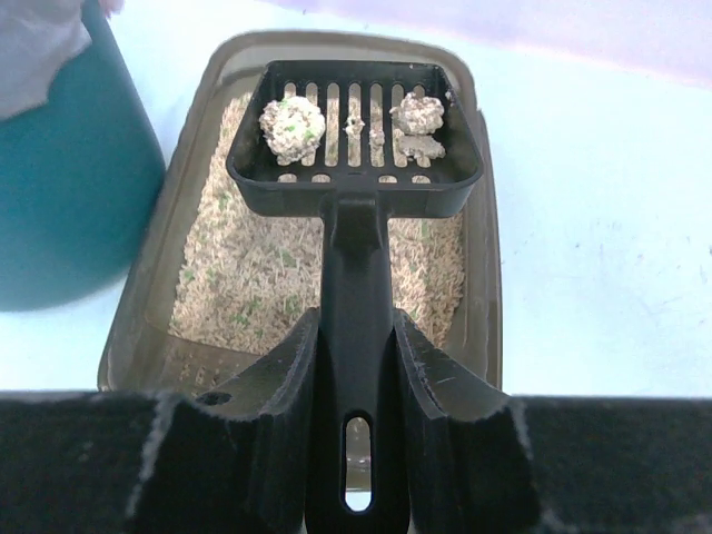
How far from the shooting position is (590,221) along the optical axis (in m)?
0.409

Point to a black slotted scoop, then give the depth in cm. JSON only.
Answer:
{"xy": [356, 134], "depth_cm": 21.9}

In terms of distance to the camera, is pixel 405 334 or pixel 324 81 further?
pixel 324 81

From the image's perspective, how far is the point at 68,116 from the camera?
0.229 metres

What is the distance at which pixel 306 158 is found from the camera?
0.210 m

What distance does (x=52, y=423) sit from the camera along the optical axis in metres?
0.034

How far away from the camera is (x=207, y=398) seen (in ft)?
0.252

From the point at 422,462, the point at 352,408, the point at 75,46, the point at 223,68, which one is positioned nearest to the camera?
the point at 422,462

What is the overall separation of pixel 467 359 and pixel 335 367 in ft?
0.550

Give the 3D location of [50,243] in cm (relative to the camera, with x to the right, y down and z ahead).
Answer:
(-19.7, -1.7, 27.2)

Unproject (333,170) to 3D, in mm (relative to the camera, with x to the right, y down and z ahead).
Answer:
(-13, -47, 206)

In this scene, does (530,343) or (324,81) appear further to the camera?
(530,343)

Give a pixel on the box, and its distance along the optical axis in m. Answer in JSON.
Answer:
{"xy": [250, 284], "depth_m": 0.352}

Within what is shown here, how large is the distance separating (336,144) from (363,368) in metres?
0.136

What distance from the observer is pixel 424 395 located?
0.079 meters

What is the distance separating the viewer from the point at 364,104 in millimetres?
227

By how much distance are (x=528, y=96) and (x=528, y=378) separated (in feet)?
1.042

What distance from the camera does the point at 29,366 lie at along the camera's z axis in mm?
328

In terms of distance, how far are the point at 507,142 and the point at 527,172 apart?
4.1cm
